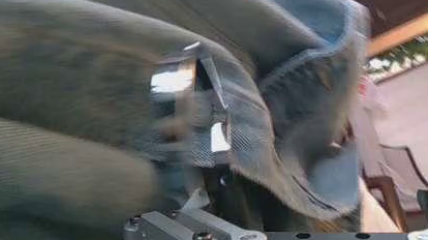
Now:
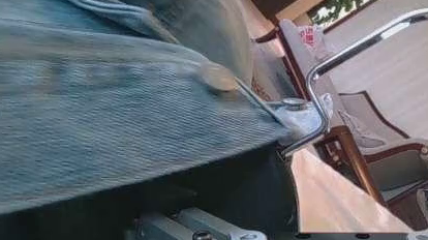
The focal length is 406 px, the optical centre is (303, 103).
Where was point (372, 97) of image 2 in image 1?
[414, 154]
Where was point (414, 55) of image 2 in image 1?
out of view
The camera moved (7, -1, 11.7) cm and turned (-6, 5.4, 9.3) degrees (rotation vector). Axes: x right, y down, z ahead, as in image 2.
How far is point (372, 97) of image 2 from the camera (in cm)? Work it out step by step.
Match in image 1: (414, 154)
Lens distortion: small
Corrected for the turn = (414, 154) rotated by (6, -5.4, -9.3) degrees = (377, 96)
Parallax in x = 377 - 372 = 5 px, too small to triangulate
Depth ≈ 385.1 cm
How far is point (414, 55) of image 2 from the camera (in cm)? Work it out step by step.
Match in image 1: out of view, so can't triangulate
Depth ≈ 384.9 cm
